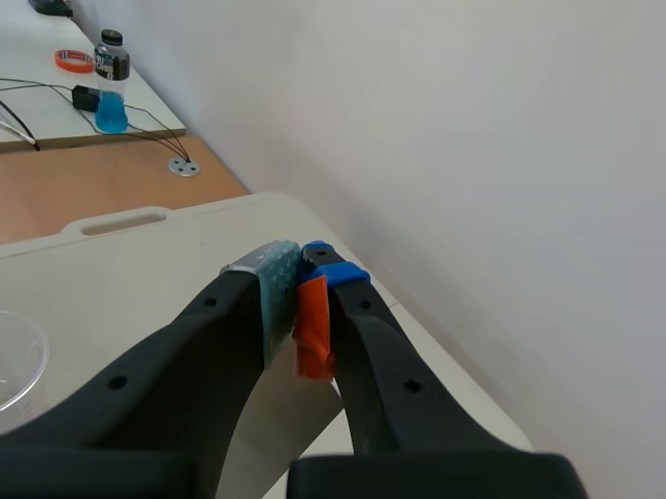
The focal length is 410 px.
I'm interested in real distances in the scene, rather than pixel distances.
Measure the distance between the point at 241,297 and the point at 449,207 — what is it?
0.584m

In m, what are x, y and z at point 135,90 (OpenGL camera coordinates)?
(-0.556, 0.427, -1.100)

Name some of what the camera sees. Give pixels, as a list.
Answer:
- orange handle [313, 337]

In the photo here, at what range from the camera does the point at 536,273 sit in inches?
22.62

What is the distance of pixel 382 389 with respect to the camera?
0.066 m

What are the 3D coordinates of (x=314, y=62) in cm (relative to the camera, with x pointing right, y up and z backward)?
(-4.5, 33.7, -74.2)

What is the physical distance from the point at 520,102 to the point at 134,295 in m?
0.528

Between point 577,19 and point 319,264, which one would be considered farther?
point 577,19

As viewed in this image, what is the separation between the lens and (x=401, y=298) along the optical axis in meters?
0.761

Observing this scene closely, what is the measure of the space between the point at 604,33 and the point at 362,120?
14.30 inches

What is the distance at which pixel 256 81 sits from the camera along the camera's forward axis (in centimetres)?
86.2

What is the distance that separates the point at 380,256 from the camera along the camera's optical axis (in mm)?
765

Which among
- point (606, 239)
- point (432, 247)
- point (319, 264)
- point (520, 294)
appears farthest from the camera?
point (432, 247)

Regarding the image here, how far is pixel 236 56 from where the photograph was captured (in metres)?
0.884

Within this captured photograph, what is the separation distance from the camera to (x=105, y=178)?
0.858 meters

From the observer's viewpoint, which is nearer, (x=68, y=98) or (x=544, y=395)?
(x=544, y=395)

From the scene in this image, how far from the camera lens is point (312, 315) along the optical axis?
11.1 cm

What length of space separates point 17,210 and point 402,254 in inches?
27.59
